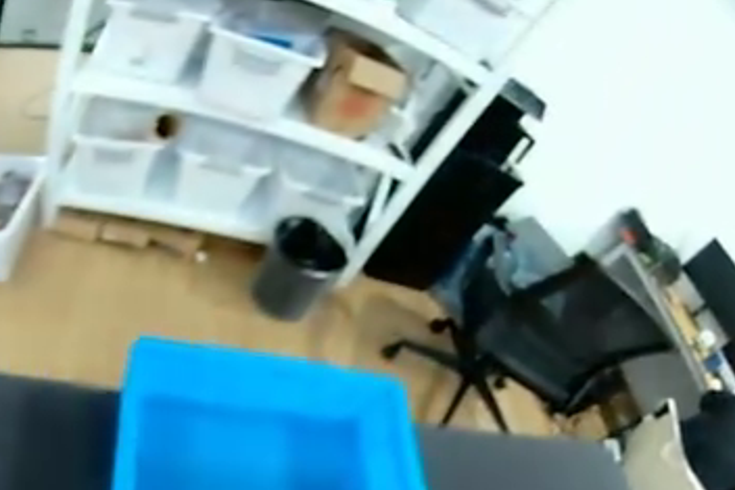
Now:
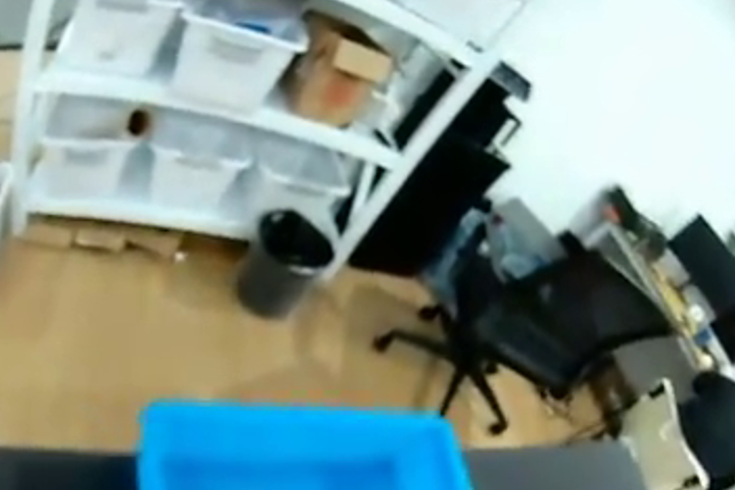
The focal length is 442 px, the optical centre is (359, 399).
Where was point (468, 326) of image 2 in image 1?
[472, 335]
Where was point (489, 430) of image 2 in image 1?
hidden
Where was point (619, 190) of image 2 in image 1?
[635, 213]
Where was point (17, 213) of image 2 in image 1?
[48, 205]
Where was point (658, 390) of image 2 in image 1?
[663, 410]
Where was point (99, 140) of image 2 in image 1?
[127, 141]
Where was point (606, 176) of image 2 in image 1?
[622, 199]
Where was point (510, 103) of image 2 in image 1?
[524, 122]
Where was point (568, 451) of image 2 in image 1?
[544, 444]
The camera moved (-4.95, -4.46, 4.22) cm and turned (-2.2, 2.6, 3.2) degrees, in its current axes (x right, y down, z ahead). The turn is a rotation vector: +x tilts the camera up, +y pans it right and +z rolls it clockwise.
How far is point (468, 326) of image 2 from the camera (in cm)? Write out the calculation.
In image 1: (472, 335)
Lens distortion: small
Without the rotation = (472, 335) rotated by (2.2, -2.6, -3.2) degrees = (447, 313)
Parallax in x = 447 - 468 = -21 px
Pixels from centre = 447 - 359 = 88 px
Depth = (focal length * move right - pixels from centre * move ahead) / parallax = (442 * (-4.95) - 88 * 4.22) / (-21) = (-2187.9 - 371.36) / (-21) = -2559.26 / (-21) = 121.9 cm
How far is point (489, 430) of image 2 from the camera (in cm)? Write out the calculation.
In image 1: hidden, so can't triangulate
Depth by eye ≈ 168.9 cm
